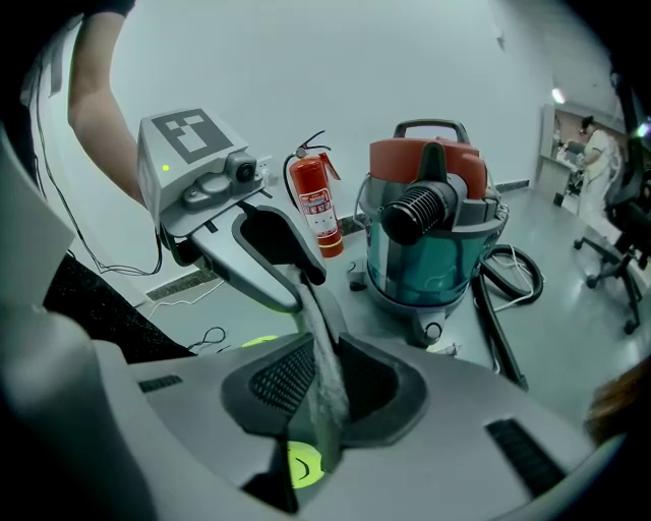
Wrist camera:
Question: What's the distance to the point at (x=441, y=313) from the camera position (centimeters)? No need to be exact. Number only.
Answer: 29

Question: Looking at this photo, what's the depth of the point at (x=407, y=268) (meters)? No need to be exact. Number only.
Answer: 0.28

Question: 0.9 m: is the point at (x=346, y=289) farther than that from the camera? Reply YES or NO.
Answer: NO

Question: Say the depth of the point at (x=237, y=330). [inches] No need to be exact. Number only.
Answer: 19

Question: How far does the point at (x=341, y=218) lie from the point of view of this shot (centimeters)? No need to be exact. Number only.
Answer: 73

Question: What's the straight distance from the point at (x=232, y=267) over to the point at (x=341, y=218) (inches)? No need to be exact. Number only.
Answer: 27

